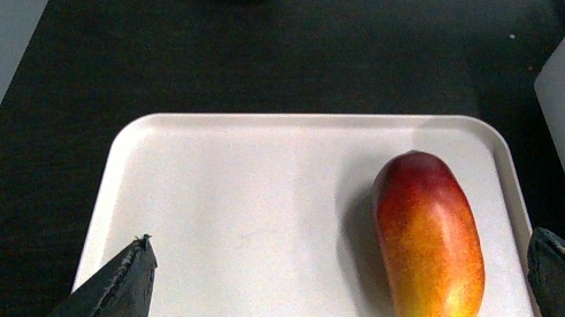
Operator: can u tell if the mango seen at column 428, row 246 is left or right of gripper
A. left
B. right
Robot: B
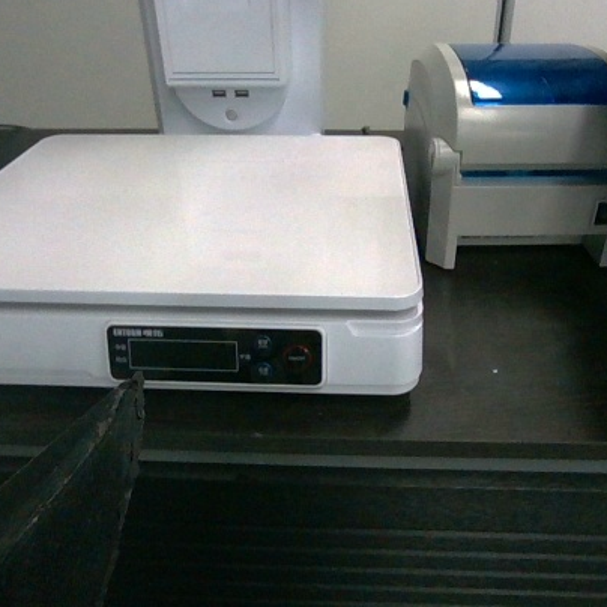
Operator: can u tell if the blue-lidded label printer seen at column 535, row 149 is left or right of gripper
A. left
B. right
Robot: B
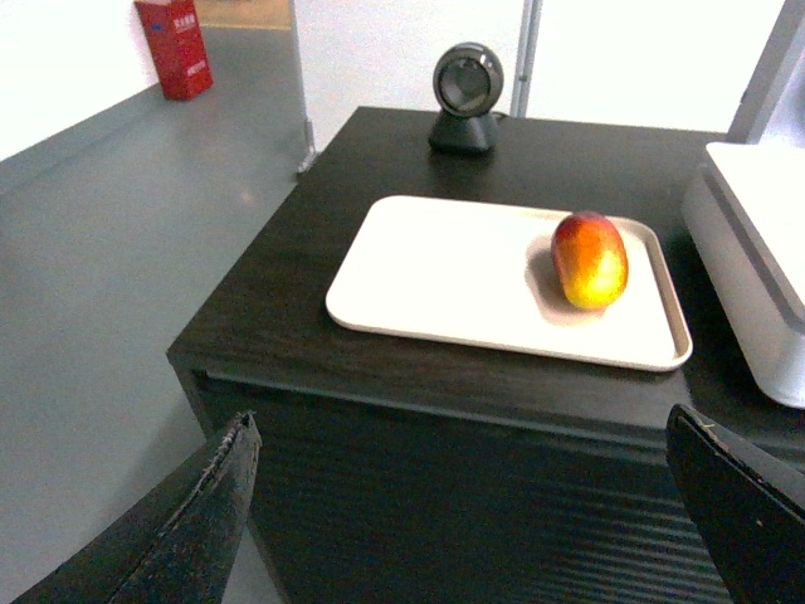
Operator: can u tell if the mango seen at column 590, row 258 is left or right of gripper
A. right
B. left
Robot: A
